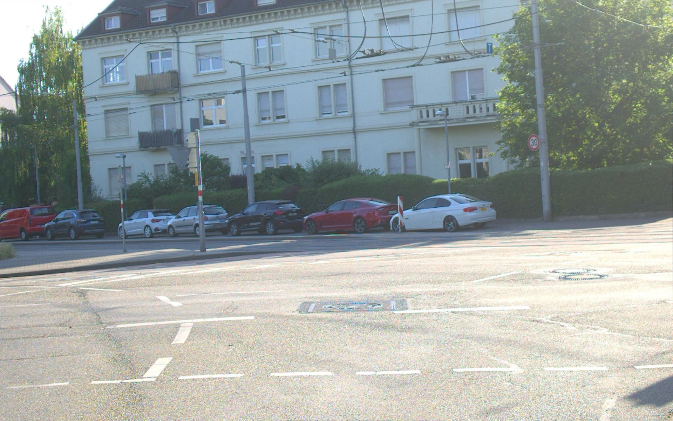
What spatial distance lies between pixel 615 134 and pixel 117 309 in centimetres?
3847

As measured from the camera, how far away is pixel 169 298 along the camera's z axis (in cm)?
1620

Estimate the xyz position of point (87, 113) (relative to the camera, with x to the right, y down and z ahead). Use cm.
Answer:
(-1473, -551, 7162)

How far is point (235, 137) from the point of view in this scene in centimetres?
7648

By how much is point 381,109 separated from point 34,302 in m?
55.5

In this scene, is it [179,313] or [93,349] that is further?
[179,313]

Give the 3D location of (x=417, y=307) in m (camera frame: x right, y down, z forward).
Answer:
(0.96, 1.16, 13.85)

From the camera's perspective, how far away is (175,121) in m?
79.0

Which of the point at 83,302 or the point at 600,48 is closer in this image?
the point at 83,302

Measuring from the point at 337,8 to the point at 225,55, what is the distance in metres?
8.83

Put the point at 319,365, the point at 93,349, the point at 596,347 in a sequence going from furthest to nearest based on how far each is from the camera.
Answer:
the point at 93,349, the point at 596,347, the point at 319,365

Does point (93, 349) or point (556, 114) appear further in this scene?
point (556, 114)

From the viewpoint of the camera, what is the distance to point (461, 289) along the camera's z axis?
16010 mm

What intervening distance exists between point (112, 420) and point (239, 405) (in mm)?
876

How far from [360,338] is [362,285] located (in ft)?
18.1

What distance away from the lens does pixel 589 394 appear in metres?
8.47

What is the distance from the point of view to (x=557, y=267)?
18553mm

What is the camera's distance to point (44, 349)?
11633 millimetres

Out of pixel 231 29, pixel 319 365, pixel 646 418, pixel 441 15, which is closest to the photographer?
pixel 646 418

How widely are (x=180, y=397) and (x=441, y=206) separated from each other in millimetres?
37093

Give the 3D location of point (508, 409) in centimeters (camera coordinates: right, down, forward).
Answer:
(116, 134, 800)

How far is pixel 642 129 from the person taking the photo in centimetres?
4837

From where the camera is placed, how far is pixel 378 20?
7103 cm
